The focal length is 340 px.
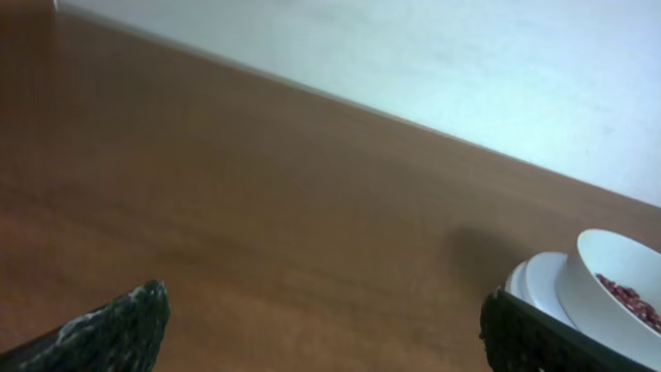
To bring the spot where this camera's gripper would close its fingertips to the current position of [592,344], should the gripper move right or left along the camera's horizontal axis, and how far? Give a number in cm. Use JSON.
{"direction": "right", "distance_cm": 5.2}

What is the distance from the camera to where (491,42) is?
0.508 m

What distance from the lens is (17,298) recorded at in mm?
204

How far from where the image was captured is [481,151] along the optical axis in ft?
1.917

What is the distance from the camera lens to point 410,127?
22.85 inches

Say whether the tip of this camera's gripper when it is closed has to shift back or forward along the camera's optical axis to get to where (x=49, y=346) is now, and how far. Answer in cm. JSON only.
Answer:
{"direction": "back", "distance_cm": 3.7}

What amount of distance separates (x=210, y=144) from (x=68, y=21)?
0.393 m

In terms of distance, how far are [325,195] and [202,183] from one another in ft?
0.415

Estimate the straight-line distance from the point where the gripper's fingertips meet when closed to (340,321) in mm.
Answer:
171

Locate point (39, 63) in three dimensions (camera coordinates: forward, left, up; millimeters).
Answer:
(415, 363, 153)

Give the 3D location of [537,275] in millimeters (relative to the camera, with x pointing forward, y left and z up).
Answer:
(300, -187, -80)

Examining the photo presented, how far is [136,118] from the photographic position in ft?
1.251

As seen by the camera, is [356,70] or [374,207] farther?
[356,70]

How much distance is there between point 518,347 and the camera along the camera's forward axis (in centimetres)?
8.1

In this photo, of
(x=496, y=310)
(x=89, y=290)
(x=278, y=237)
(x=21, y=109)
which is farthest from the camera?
(x=21, y=109)

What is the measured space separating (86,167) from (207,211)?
0.385 ft

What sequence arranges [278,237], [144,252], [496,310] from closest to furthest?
[496,310] → [144,252] → [278,237]

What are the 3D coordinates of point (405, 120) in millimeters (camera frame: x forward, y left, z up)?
(599, -133, 118)

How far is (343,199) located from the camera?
0.368 m

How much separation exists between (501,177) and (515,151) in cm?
10.8

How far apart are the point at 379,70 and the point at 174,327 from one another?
1.588 ft

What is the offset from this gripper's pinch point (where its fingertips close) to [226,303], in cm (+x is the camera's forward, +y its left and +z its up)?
(14.4, 7.4, -5.0)

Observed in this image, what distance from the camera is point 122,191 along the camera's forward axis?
292 mm

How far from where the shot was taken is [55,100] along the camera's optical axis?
36.5cm

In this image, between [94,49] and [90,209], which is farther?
[94,49]

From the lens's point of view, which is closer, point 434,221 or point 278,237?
point 278,237

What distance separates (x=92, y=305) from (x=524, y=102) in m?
0.617
